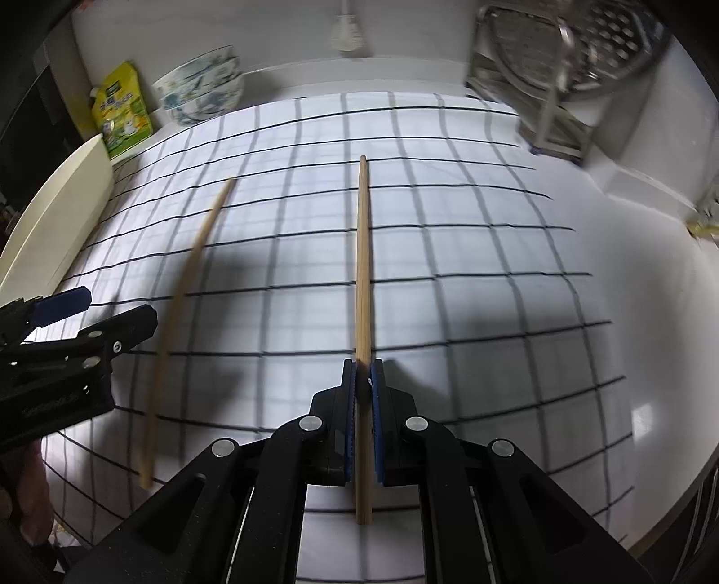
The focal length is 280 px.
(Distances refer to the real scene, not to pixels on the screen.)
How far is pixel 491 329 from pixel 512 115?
0.226 m

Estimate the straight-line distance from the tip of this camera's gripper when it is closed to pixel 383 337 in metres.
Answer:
0.025

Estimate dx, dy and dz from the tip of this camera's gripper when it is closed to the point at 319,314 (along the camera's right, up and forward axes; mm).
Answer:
(-23, 32, 15)

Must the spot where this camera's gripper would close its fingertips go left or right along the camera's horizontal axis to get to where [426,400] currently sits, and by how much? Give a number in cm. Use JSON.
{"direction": "right", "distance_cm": 2.9}

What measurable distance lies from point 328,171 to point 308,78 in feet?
0.898

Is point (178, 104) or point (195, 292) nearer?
point (195, 292)

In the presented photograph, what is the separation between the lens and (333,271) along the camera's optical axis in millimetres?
156

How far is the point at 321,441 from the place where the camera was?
0.236ft

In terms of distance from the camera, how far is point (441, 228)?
16.6 centimetres

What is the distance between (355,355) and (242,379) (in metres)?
0.060

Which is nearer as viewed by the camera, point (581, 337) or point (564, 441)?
point (564, 441)

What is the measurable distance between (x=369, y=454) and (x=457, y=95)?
17.08 inches

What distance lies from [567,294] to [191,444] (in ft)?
0.779

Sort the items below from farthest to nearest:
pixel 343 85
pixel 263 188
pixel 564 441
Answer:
pixel 343 85
pixel 263 188
pixel 564 441

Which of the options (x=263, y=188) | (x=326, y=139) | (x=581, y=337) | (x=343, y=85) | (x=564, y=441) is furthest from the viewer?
(x=343, y=85)

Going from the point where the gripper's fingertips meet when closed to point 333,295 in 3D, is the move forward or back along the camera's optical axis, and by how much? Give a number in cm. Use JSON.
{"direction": "forward", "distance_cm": 2.0}

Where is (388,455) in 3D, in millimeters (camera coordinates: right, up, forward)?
(8, -41, 68)

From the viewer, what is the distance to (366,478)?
10.5cm

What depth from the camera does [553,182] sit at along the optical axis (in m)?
0.195

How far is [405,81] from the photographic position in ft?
1.030

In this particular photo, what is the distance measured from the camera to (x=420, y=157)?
204 mm

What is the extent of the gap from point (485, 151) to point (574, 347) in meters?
0.189

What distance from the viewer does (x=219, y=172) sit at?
0.212 metres

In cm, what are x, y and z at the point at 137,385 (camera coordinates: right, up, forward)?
(-14.0, -5.0, 12.6)

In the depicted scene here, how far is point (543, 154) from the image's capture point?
8.55 inches

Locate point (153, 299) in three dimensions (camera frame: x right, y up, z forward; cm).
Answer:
(-14.5, 0.5, 15.3)

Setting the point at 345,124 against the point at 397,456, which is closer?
the point at 397,456
